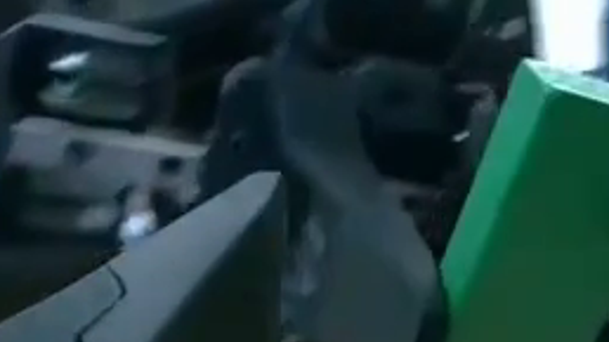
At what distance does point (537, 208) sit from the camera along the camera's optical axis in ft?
0.356

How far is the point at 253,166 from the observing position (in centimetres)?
16.8

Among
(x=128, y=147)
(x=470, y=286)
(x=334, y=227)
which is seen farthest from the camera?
(x=128, y=147)

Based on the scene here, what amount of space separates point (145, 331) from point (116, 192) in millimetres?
126

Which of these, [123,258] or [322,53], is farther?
[322,53]

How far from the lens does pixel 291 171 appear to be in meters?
0.157

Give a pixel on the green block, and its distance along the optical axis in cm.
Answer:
(548, 265), 11.1 cm

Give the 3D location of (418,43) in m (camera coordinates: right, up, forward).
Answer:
(0.031, 0.035, 0.204)

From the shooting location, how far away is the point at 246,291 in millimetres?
88

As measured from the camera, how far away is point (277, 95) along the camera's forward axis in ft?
0.546

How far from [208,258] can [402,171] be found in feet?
0.403

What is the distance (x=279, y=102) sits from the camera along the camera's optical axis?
164 millimetres

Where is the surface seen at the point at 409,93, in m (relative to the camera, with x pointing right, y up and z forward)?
(0.029, 0.021, 0.204)

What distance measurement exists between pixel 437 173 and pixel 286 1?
0.084m

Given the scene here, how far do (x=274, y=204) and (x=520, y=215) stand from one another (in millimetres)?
36

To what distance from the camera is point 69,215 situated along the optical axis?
0.639 feet

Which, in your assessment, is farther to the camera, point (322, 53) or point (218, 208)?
point (322, 53)

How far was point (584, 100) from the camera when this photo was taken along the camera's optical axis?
0.102 meters
